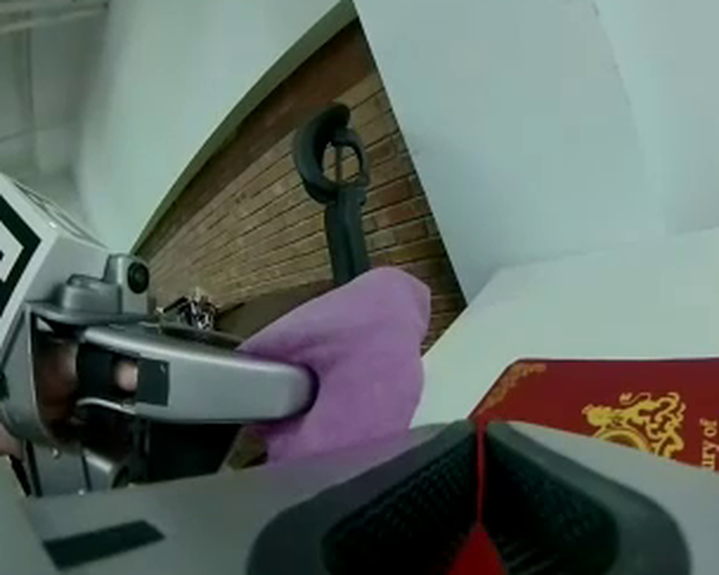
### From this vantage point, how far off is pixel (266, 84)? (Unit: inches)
39.4

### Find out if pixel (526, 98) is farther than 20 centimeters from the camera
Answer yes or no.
yes

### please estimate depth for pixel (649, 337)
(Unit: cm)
26.1

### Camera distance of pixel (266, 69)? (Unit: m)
0.922

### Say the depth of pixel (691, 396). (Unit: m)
0.132

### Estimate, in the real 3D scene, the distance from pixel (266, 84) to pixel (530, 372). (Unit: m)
1.092

